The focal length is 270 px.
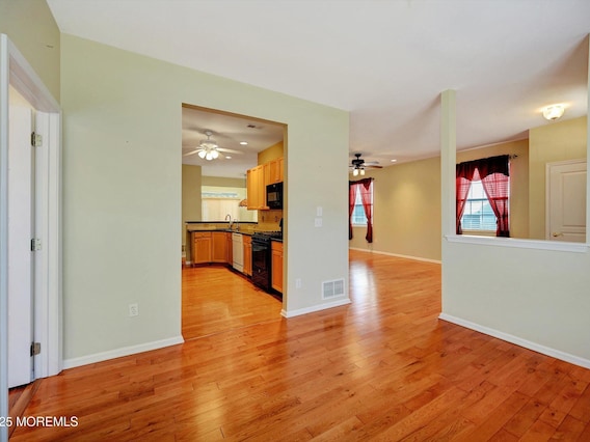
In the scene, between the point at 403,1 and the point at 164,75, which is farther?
the point at 164,75

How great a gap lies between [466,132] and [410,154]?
1820 millimetres

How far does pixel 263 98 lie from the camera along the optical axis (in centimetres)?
324

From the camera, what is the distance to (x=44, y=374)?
7.26 ft

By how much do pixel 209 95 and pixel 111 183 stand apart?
1299 millimetres

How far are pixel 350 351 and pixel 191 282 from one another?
372cm

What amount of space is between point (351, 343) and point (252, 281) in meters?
2.81

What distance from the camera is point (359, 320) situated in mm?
3300

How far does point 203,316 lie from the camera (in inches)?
137

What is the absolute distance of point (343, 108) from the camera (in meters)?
3.82

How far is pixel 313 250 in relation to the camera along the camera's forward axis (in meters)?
3.63

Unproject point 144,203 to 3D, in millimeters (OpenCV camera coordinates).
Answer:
(-1405, -161, 2635)

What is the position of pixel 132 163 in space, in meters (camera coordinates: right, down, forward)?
(-1.49, -0.53, 2.58)

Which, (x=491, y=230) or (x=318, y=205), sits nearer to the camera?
(x=318, y=205)

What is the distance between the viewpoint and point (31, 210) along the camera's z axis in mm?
2164

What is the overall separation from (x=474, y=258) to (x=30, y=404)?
404cm

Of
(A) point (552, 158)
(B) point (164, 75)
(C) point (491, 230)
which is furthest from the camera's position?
(C) point (491, 230)

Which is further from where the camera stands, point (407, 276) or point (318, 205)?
point (407, 276)

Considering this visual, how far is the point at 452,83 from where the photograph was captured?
10.2 ft

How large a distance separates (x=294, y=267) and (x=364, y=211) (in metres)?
6.27

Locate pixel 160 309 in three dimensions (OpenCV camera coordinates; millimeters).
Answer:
(-1296, 861, 2706)

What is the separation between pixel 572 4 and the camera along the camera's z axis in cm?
192

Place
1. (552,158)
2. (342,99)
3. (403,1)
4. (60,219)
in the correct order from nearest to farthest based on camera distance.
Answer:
(403,1) → (60,219) → (342,99) → (552,158)
